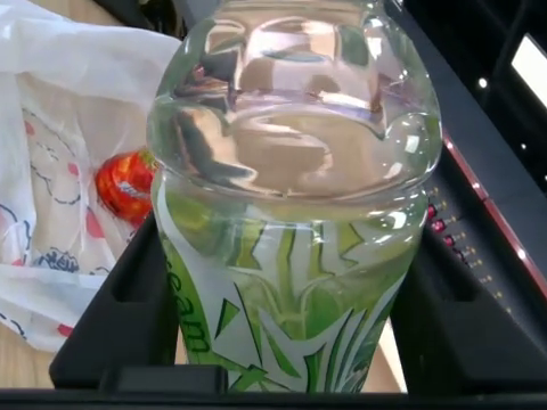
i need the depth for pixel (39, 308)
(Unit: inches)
8.4 inches
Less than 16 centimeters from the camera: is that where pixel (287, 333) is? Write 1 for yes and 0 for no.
1
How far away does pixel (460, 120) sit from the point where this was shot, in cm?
272.3 centimeters
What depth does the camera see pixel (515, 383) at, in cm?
6.4 centimeters
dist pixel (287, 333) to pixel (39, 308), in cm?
19.6 centimeters
